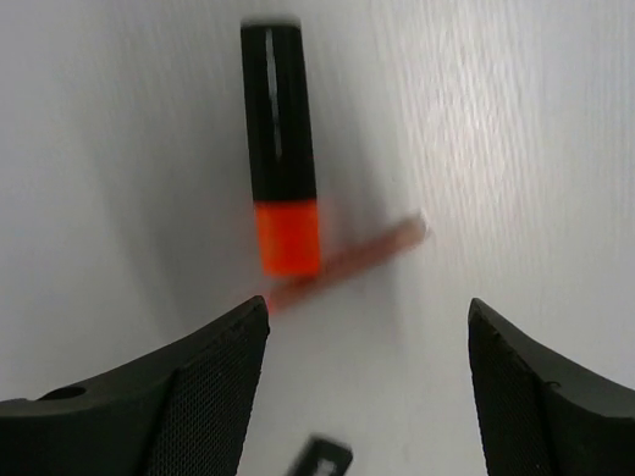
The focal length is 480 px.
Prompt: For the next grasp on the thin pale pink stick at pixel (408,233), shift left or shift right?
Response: Right, that's it.

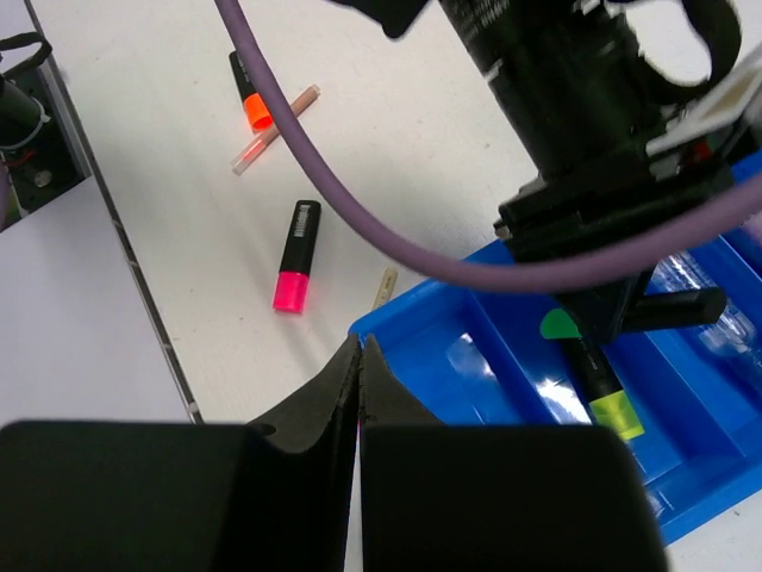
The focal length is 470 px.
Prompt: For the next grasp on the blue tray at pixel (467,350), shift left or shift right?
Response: Right, that's it.

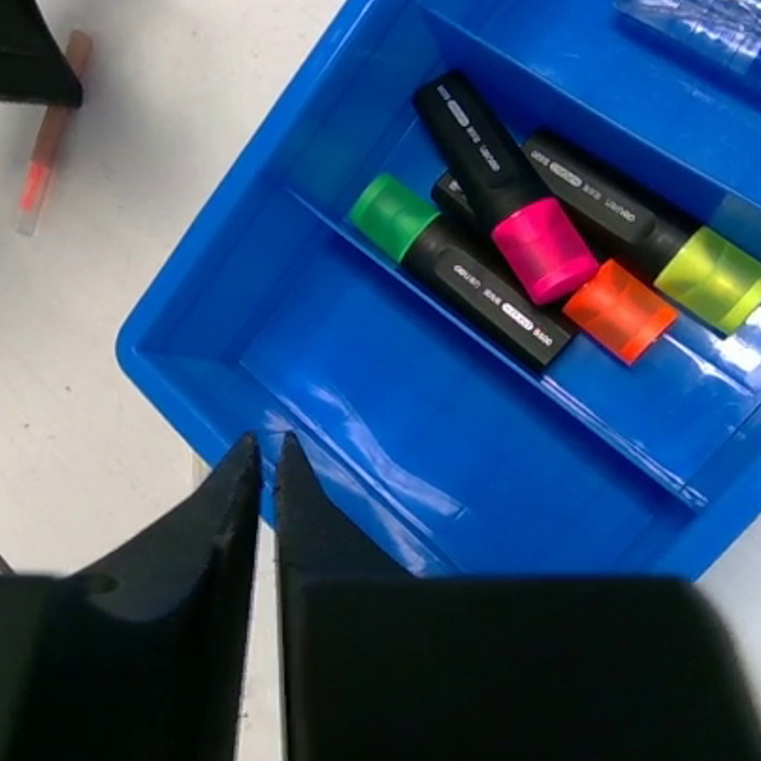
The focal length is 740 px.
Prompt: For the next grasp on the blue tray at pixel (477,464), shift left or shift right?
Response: Right, that's it.

